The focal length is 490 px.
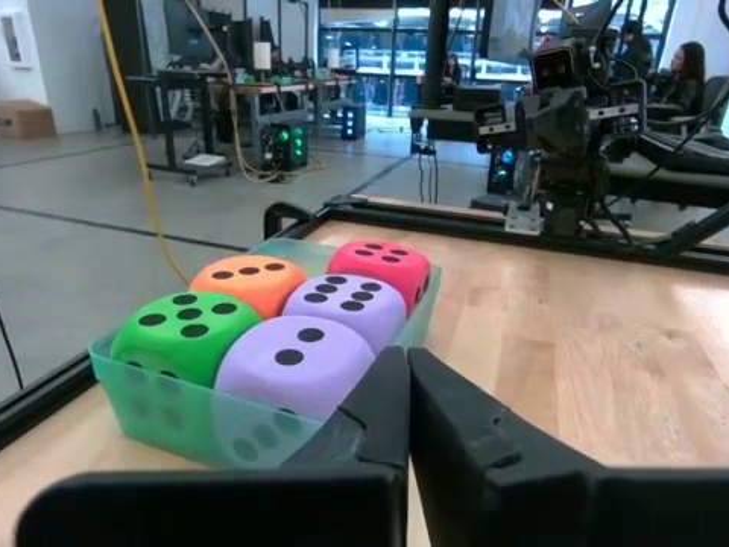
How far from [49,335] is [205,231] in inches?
52.33

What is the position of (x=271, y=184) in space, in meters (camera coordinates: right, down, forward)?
(-0.818, -0.776, 4.303)

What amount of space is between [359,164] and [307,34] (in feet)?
4.72

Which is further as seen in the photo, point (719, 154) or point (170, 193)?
point (170, 193)

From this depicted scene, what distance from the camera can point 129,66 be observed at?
457.0cm

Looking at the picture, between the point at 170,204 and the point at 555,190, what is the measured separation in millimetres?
3428

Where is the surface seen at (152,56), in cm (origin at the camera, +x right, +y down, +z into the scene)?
(-193.3, -197.3, 445.2)

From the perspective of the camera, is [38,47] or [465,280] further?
[38,47]

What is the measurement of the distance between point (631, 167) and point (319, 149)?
460.0 centimetres

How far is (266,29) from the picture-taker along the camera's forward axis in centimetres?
462.6

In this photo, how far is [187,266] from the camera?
8.537 feet

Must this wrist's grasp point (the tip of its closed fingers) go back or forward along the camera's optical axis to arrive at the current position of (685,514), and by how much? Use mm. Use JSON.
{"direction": "back", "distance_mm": 73}

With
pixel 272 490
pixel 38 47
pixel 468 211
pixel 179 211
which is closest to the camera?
pixel 272 490

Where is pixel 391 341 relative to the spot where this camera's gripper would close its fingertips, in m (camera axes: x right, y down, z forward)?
(0.010, 0.027, 0.238)

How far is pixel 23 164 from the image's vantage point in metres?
4.59

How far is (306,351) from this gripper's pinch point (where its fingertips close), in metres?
0.19

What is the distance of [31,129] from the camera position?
532.4 centimetres

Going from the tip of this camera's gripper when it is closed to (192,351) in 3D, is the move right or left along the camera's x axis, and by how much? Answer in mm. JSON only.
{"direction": "left", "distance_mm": 113}

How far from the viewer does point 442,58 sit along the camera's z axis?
1.13 metres

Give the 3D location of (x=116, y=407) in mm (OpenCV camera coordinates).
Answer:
(-165, 89, 322)

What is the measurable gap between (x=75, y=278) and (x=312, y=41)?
368.4 cm

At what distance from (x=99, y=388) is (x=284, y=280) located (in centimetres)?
16.6

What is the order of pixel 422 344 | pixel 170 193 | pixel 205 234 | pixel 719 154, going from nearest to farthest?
pixel 422 344 < pixel 719 154 < pixel 205 234 < pixel 170 193

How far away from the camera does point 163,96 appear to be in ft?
13.68

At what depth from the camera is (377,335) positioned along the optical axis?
335mm

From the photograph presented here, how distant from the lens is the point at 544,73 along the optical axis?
0.56m

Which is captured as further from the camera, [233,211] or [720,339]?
[233,211]
